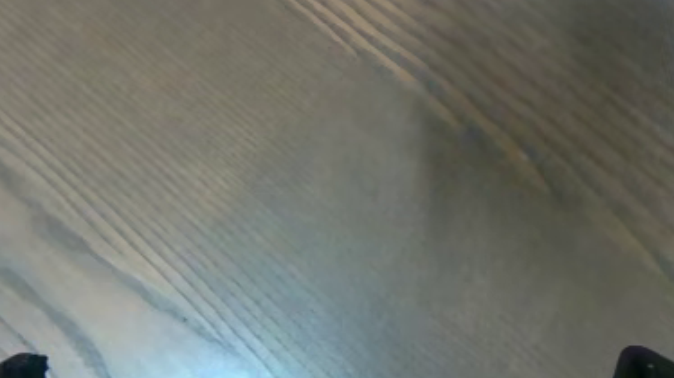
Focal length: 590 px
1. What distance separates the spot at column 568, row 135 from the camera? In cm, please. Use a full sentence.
From where the picture was taken, the spot at column 568, row 135 is about 34.4 cm away.
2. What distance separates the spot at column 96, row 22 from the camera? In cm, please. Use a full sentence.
The estimated depth of the spot at column 96, row 22 from the camera is 37.3 cm.
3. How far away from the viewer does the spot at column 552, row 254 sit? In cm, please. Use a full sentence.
The image puts the spot at column 552, row 254 at a depth of 33.4 cm.
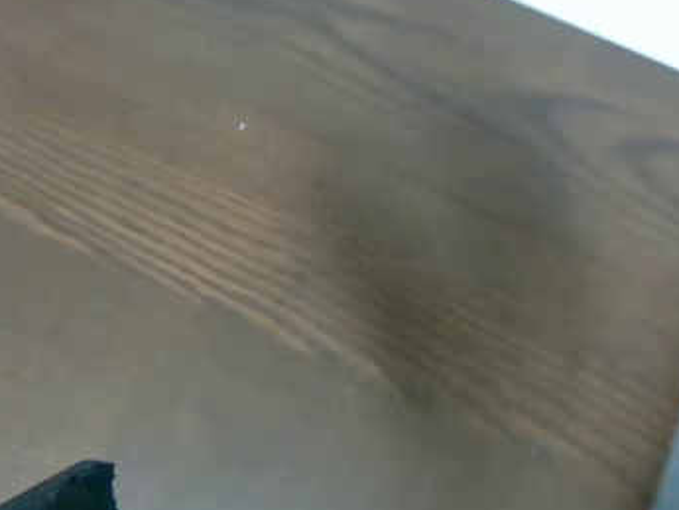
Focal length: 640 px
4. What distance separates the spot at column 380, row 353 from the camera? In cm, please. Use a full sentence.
From where the picture was taken, the spot at column 380, row 353 is about 41.3 cm away.
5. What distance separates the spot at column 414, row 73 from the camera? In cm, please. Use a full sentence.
The estimated depth of the spot at column 414, row 73 from the camera is 50.2 cm.
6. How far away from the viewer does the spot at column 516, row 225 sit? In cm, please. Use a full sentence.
The image puts the spot at column 516, row 225 at a depth of 45.2 cm.
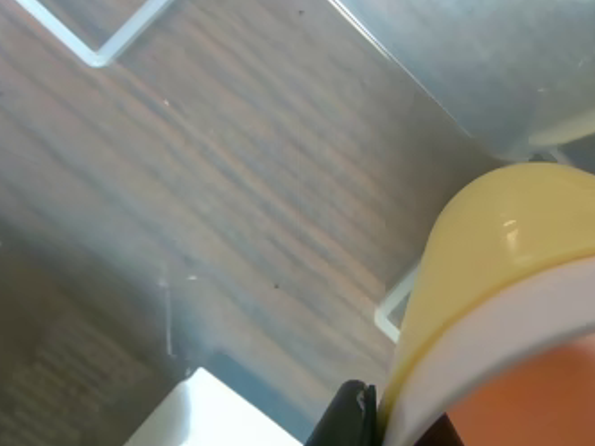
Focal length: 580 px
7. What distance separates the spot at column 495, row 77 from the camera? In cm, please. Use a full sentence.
From where the picture was taken, the spot at column 495, row 77 is about 17.1 cm away.
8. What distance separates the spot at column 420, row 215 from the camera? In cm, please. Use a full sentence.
The estimated depth of the spot at column 420, row 215 from the camera is 17.2 cm.
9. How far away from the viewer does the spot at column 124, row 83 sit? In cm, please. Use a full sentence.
The image puts the spot at column 124, row 83 at a depth of 16.7 cm.
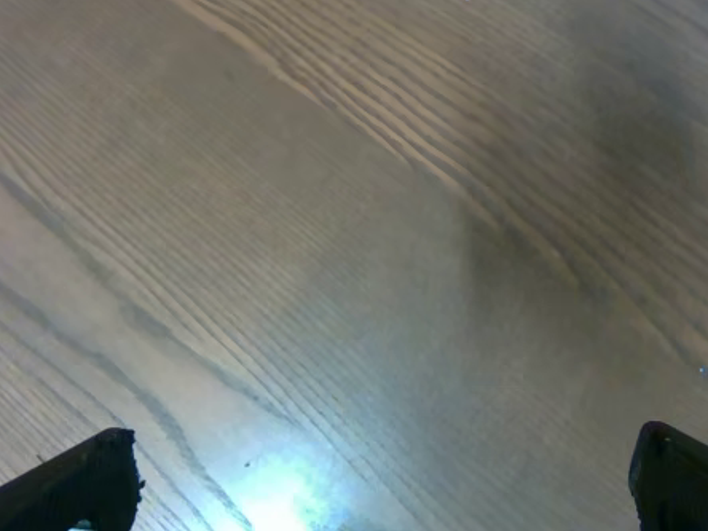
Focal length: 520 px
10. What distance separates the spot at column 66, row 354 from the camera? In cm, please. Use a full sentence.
From where the picture was taken, the spot at column 66, row 354 is about 36.6 cm away.
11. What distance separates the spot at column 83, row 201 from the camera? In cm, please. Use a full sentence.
The estimated depth of the spot at column 83, row 201 from the camera is 38.7 cm.
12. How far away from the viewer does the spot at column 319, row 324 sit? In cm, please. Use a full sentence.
The image puts the spot at column 319, row 324 at a depth of 34.7 cm.
